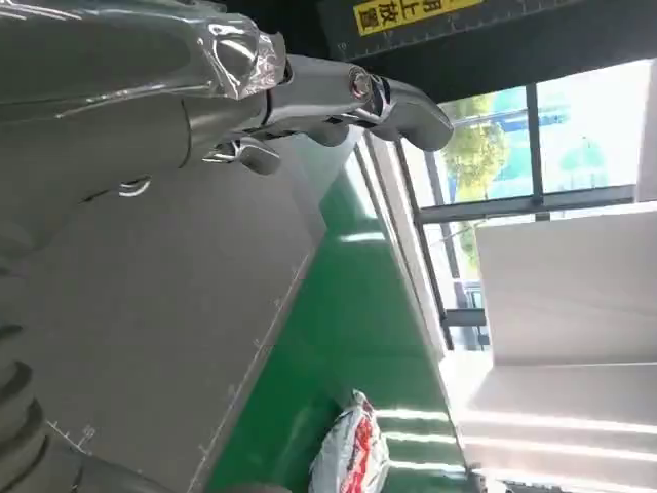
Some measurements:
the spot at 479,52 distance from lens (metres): 0.317
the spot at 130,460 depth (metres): 0.245
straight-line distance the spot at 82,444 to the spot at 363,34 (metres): 0.325
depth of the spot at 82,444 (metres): 0.223
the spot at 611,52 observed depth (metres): 0.278
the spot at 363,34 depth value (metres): 0.338
